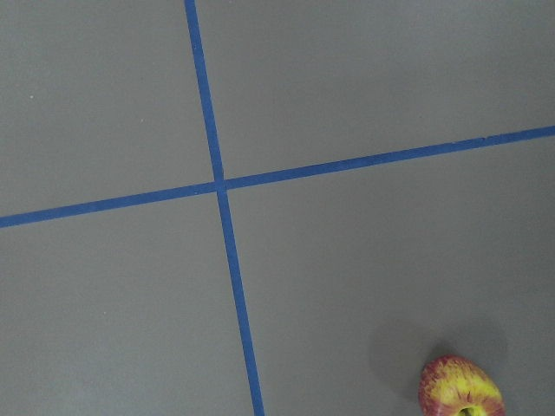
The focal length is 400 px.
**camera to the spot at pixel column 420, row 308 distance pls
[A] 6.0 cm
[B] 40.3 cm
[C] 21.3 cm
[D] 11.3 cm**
B

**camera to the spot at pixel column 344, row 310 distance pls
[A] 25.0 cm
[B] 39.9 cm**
B

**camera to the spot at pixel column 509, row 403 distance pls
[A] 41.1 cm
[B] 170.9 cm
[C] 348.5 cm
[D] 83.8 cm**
A

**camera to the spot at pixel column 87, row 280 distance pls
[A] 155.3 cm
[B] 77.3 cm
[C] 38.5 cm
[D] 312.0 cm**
C

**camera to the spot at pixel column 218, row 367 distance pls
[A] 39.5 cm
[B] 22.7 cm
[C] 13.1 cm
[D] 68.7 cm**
A

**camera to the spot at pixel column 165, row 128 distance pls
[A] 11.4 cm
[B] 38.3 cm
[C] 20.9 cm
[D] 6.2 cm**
B

